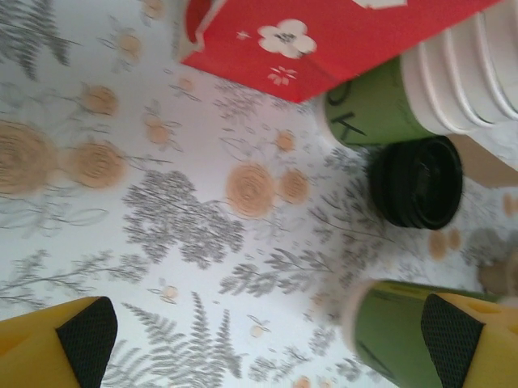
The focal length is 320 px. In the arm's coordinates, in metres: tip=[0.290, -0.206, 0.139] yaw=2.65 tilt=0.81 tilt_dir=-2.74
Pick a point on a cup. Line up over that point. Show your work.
Cup: at (396, 335)
Where the gripper would land: (156, 274)
Gap right in the image ~ 0.129 m
Gap up in the image ~ -0.040 m
Image right, in the arm's axes = (cos(yaw), sin(yaw)) = (cos(2.65), sin(2.65)) = (-0.882, 0.472)
Image up, in the arm's axes = (-sin(yaw), cos(yaw)) = (-0.472, -0.882)
Move = gap right * image right + gap up * image up = 0.129 * (-0.882, 0.472) + (-0.040) * (-0.472, -0.882) = (-0.095, 0.096) m
Goal = tip + move = (0.290, -0.206) + (-0.095, 0.096) = (0.195, -0.110) m
Distance to move = sqrt((-0.095)**2 + 0.096**2) = 0.135 m
Lined up to begin with (within 0.02 m)? 0.135 >= 0.02, so no
